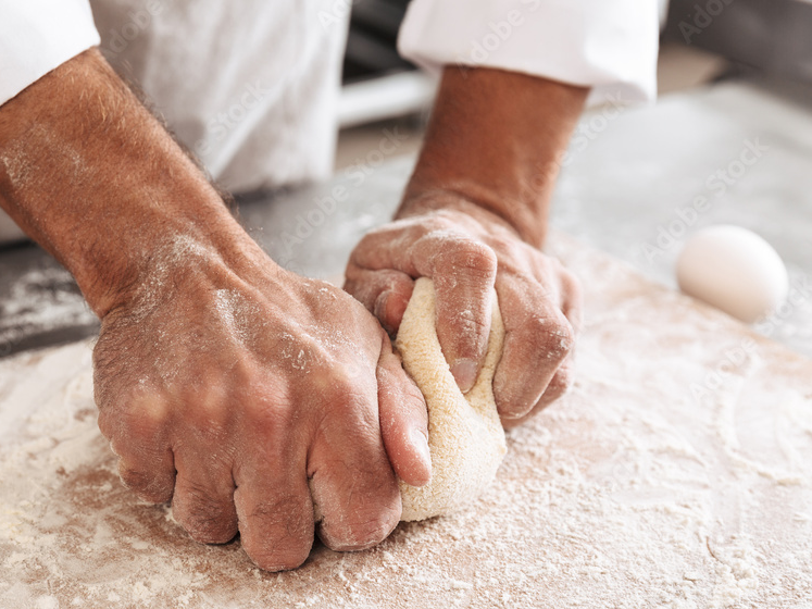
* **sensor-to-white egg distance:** 26 in
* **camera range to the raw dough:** 20 in
